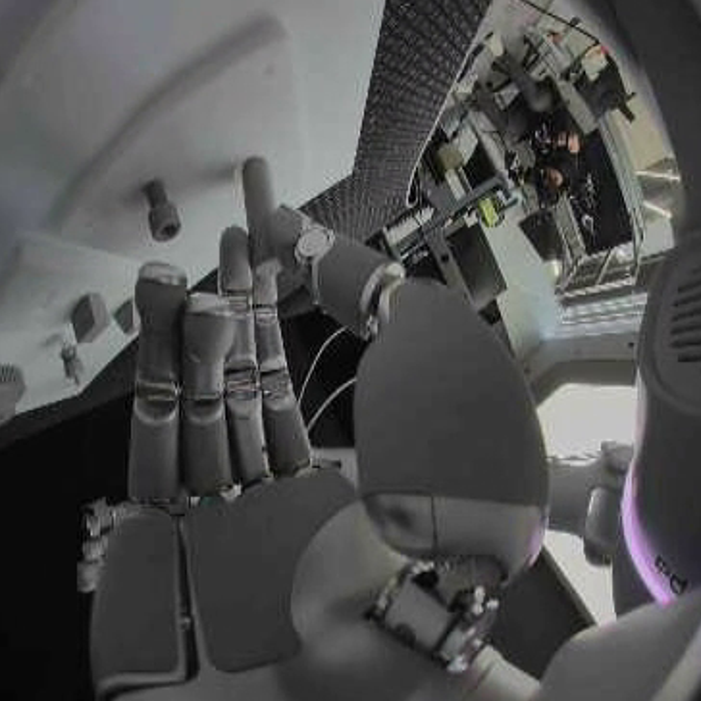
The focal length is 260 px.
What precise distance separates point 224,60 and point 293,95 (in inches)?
1.56

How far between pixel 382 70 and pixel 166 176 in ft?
0.432

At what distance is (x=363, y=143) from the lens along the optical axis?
0.192m

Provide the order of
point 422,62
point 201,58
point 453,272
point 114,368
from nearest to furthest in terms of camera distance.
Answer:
1. point 201,58
2. point 422,62
3. point 114,368
4. point 453,272

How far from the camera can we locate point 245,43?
0.057m

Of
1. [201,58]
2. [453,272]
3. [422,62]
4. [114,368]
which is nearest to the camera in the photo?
[201,58]

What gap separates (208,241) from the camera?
0.545ft

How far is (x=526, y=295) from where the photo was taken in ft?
11.627

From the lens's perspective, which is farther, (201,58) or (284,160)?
(284,160)

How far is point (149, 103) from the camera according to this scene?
5.3 centimetres

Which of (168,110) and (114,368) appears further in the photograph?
(114,368)

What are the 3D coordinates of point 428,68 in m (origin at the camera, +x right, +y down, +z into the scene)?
(0.062, -0.159, 0.139)

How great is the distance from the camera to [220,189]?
0.120m

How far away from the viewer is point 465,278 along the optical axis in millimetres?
1323

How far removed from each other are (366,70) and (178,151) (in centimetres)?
10.3

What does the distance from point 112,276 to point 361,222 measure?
0.393 m

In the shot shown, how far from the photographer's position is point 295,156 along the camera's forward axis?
14.2 centimetres

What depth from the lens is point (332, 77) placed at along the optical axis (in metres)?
0.100

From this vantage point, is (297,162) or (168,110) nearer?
(168,110)

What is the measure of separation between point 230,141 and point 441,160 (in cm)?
145.6

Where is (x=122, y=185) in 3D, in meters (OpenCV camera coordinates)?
(-0.088, -0.051, 0.067)

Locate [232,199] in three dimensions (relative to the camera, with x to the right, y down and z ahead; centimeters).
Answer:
(-7.2, -7.4, 13.7)

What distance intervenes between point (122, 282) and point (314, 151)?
14.5 centimetres
